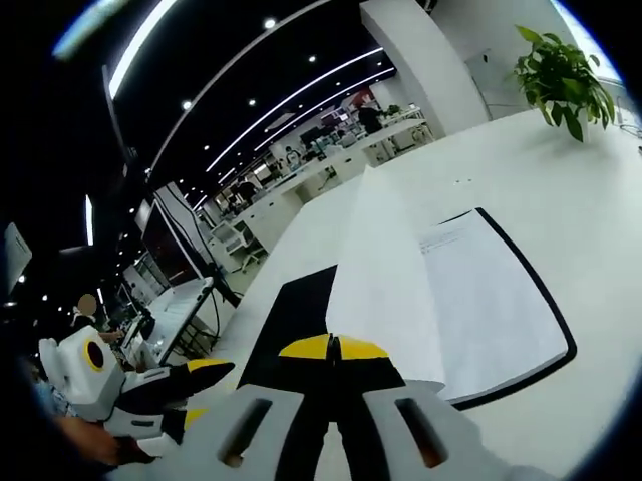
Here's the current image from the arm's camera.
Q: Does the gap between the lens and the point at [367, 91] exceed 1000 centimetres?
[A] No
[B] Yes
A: A
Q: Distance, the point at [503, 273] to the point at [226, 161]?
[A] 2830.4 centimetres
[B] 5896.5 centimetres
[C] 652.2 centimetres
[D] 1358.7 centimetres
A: C
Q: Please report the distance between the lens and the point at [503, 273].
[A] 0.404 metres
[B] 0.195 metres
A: B
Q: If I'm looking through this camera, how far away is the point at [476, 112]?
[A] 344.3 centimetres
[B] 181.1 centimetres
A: B
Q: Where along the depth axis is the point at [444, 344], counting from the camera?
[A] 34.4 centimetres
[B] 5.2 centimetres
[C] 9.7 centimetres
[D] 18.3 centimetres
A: D
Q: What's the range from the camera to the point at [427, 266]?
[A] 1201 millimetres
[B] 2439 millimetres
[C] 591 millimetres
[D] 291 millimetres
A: D
